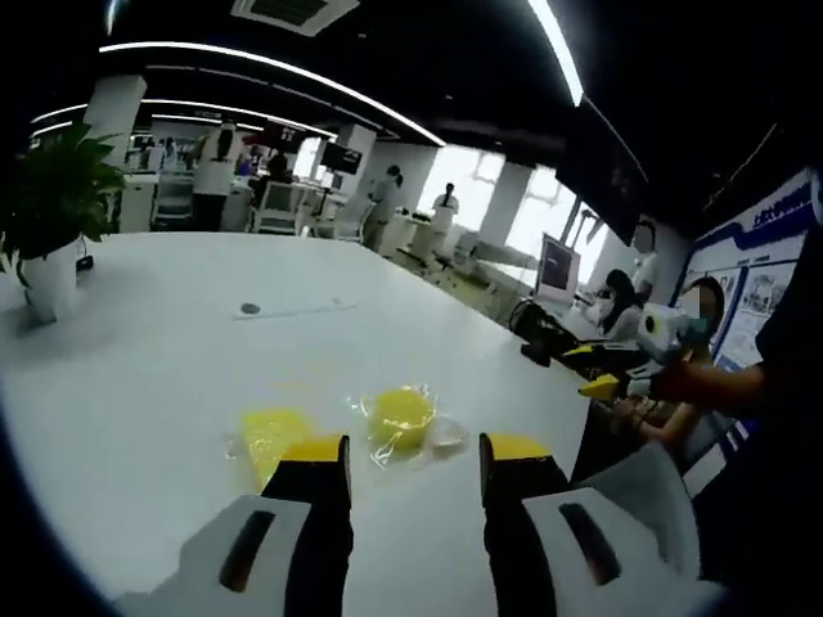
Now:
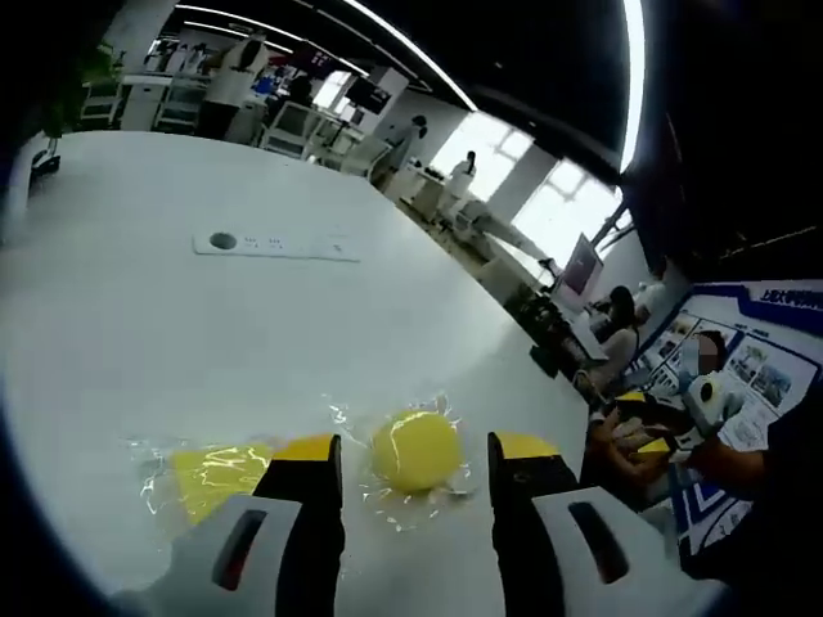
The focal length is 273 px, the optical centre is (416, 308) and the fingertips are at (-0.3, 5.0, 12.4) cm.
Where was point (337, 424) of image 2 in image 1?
[356, 413]
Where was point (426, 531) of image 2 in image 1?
[421, 481]
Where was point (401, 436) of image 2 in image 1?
[394, 407]
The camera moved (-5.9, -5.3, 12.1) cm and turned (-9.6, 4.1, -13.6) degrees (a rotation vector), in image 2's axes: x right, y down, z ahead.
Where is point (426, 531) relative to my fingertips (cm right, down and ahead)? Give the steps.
In image 1: (421, 481)
Lens distortion: too large to triangulate
Estimated depth: about 17.8 cm
Right of the camera: about 0.9 cm
Down from the camera: about 19.4 cm
From the fingertips = (right, down, depth) - fingertips = (0.9, 19.4, 17.8) - (-0.3, 5.0, 12.4) = (1.2, 14.4, 5.4) cm
Would closing now pinch that exact spot? no
